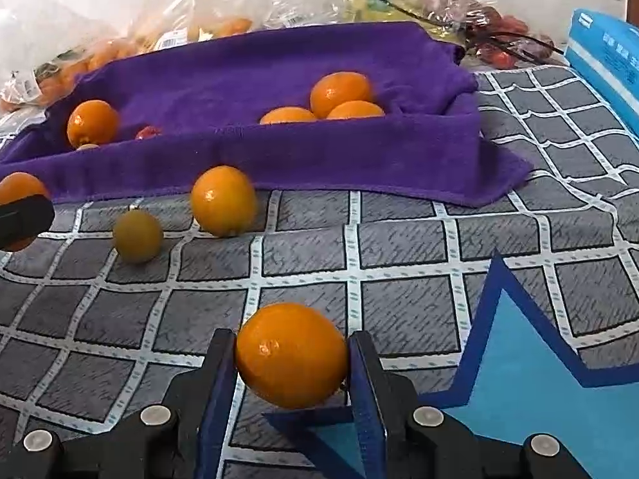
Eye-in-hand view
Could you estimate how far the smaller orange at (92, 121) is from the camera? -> That's 264 mm.
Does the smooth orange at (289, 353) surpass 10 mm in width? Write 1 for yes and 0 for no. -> 1
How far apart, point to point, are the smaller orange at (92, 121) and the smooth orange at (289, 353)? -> My estimate is 252 mm.
